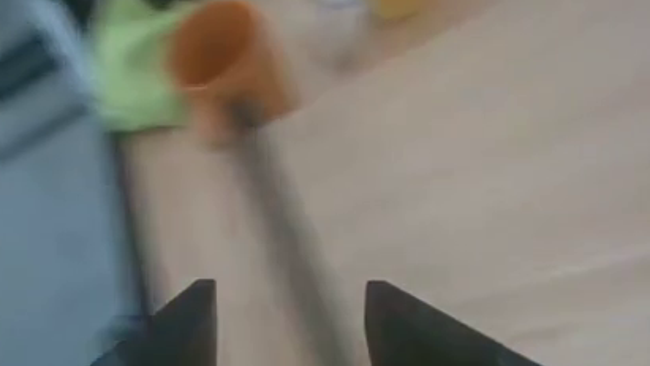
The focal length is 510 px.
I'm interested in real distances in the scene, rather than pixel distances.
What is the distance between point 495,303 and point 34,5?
526 mm

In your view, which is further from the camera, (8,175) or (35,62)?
(8,175)

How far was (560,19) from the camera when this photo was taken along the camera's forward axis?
25.4 cm

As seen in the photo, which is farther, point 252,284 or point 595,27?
point 252,284

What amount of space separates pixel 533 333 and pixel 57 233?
1717mm

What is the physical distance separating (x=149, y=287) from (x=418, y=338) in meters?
0.382

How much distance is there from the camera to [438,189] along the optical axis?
23.1 centimetres

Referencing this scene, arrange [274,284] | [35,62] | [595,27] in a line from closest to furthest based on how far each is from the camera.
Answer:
[595,27], [274,284], [35,62]

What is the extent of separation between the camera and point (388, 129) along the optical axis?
251 mm

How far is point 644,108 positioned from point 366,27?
295 millimetres

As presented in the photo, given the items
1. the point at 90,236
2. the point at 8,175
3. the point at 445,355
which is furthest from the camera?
the point at 8,175

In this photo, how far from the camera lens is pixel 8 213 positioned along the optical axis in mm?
1714

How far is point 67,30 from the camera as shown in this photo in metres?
0.514

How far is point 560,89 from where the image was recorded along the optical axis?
0.238 m

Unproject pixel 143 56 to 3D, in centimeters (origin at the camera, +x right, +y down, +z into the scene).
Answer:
(-18.0, -12.5, 49.6)

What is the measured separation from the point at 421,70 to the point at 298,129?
66 mm

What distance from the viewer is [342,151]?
0.253 meters

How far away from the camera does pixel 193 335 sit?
7.6cm

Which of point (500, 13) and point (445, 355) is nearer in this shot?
point (445, 355)

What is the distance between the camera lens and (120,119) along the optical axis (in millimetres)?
491

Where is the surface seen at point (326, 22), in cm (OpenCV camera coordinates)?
(0.0, -15.0, 50.0)

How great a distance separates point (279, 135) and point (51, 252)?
1.596 meters

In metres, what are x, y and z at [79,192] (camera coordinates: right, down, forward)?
(-0.842, 0.030, 1.673)
